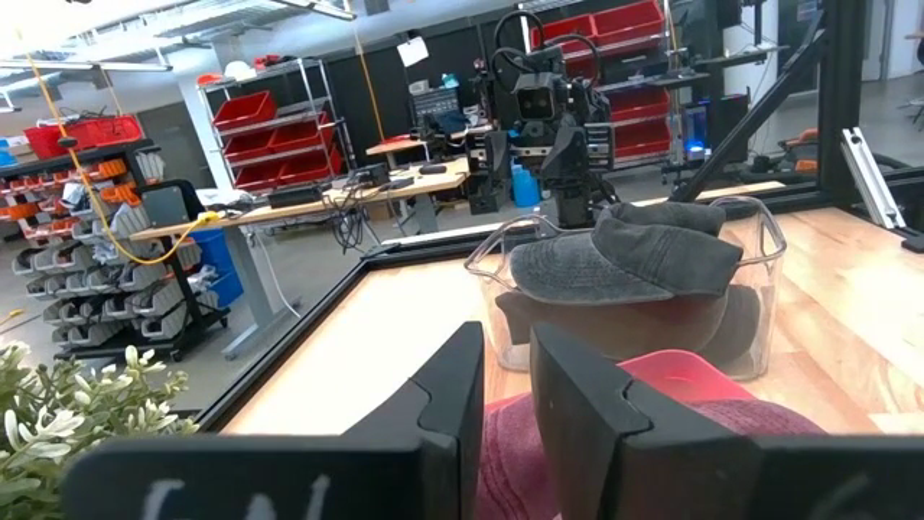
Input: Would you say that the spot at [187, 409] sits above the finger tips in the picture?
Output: No.
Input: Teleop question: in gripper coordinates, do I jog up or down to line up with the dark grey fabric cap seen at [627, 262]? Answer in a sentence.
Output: To aim directly at the dark grey fabric cap seen at [627, 262], the end effector must shift, in its own frame, down.
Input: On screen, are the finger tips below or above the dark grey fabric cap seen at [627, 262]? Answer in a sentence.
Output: The finger tips appear below the dark grey fabric cap seen at [627, 262] in the 2D image.
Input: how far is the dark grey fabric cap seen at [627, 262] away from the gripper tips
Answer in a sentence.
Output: The distance separating the dark grey fabric cap seen at [627, 262] from the fingertips is 11.2 inches.
